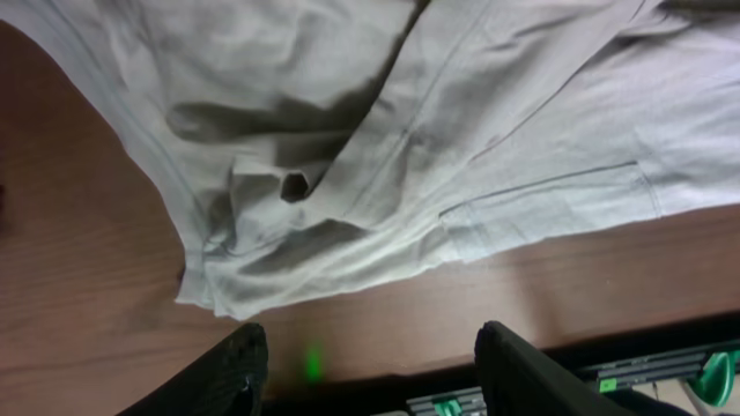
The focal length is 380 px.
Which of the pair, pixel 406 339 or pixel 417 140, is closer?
pixel 417 140

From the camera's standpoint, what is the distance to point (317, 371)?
346mm

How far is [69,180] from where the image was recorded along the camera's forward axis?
0.646 feet

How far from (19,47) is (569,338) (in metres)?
0.40

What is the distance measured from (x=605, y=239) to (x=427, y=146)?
0.16 m

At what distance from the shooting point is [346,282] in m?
0.23

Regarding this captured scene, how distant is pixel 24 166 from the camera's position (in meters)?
0.19

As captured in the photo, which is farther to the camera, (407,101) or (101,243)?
(101,243)

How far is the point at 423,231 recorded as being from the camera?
212 mm

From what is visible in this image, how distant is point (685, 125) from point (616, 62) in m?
0.06

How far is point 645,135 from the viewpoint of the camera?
18.4 centimetres

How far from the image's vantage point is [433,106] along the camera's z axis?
0.16 metres

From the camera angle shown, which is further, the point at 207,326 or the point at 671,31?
the point at 207,326

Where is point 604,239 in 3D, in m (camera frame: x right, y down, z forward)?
(0.152, 0.021, 0.245)

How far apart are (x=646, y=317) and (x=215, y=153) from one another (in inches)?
13.76

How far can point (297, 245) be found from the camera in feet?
0.70

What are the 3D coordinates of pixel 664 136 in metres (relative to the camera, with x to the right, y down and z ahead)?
(0.145, -0.035, 0.185)

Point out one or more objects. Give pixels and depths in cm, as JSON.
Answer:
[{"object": "crumpled hem", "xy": [302, 232], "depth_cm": 21.1}]
